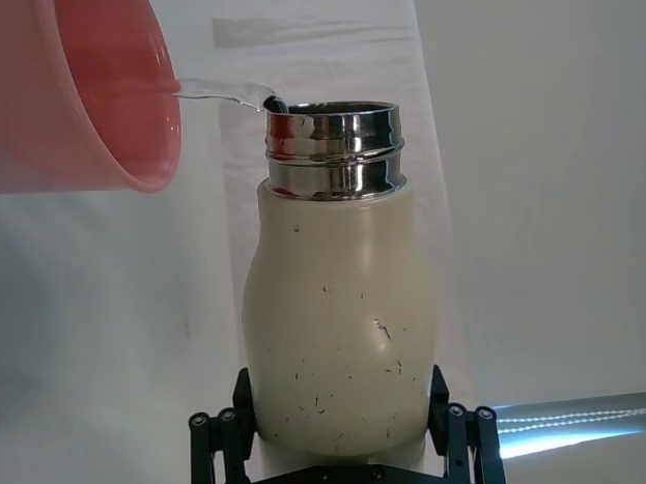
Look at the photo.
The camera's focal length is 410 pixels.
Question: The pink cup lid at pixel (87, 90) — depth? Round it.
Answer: Around 14 centimeters.

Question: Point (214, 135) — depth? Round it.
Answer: Around 51 centimeters.

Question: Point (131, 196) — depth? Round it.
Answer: Around 28 centimeters.

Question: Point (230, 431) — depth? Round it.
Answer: Around 15 centimeters.

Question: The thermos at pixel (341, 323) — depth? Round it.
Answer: Around 12 centimeters.

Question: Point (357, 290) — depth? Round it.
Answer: Around 12 centimeters.

